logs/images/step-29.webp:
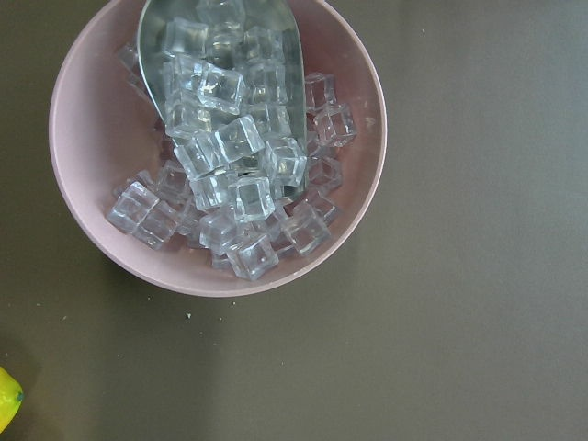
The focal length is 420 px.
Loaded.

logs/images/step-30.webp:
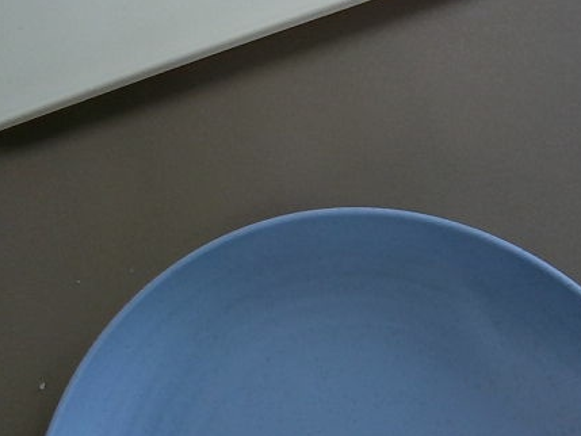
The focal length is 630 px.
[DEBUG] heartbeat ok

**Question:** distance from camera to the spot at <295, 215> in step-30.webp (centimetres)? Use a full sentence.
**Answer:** The spot at <295, 215> in step-30.webp lies at roughly 22.1 centimeters from the camera.

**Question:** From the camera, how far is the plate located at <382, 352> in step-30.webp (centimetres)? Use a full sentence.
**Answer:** Along the camera's viewing axis, the plate located at <382, 352> in step-30.webp is 23.1 centimeters out.

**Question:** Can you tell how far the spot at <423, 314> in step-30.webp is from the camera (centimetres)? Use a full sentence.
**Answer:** The camera is separated from the spot at <423, 314> in step-30.webp by 22.8 centimeters.

